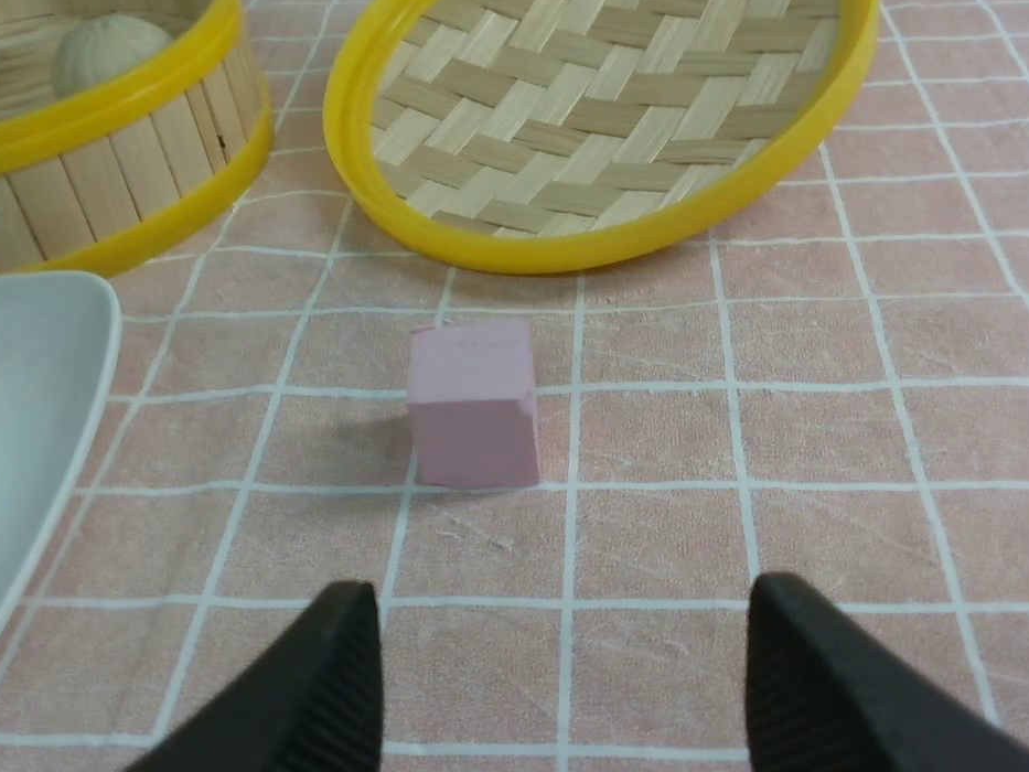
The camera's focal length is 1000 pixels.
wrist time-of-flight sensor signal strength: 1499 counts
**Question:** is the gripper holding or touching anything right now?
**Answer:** no, the gripper is open and isn't holding or touching anything.

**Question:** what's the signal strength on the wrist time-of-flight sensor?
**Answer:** the signal strength reads 1499 counts.

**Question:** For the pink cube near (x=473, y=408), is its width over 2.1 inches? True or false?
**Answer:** false

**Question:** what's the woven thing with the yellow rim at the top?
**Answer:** a woven basket or its lid

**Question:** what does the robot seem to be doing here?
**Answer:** probably reaching to pick up a small block

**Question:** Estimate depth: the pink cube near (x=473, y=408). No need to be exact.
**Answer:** approx. 11 inches

